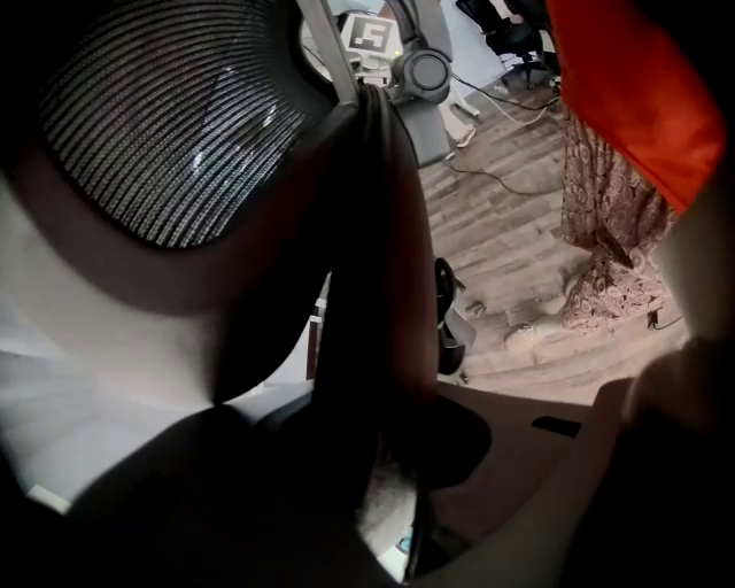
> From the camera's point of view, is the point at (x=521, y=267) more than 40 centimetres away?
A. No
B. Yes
B
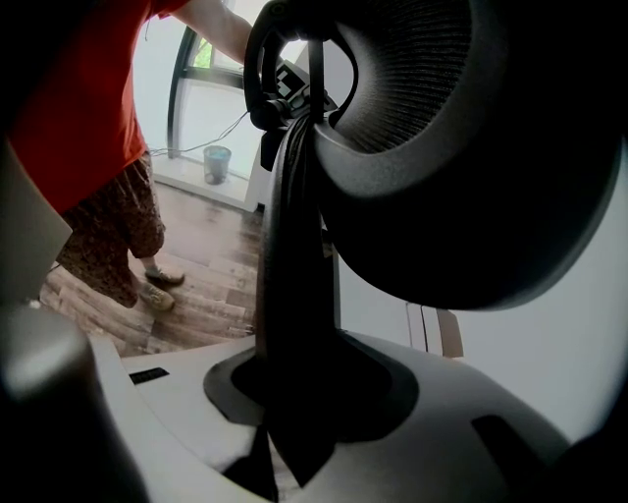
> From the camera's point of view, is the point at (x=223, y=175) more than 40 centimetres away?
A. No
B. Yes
B
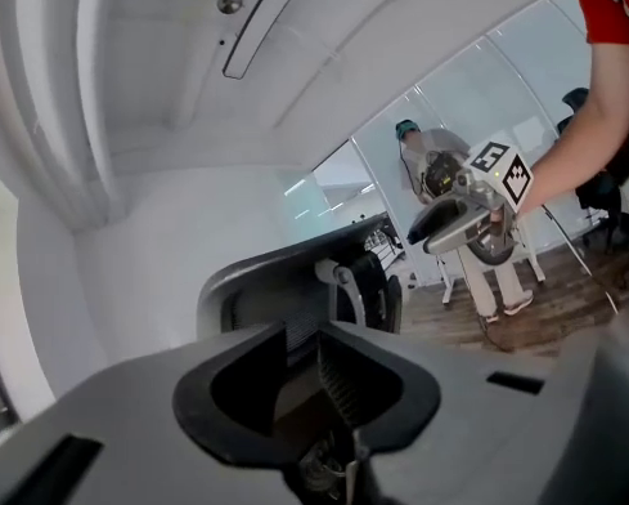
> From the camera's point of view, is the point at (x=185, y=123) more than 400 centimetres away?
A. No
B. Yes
A
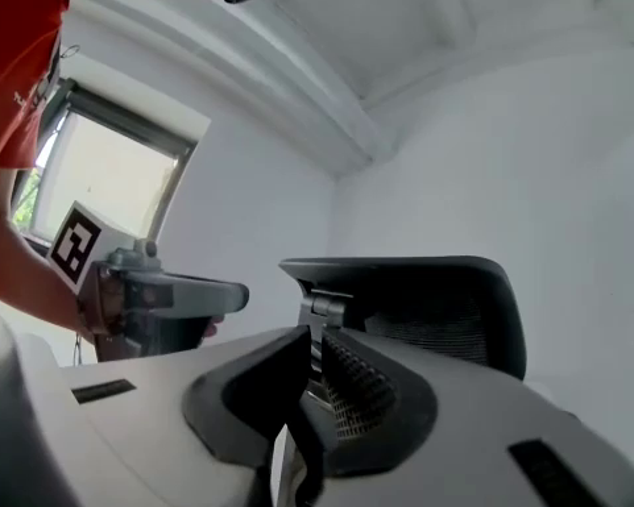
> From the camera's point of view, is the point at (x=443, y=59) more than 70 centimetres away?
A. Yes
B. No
A
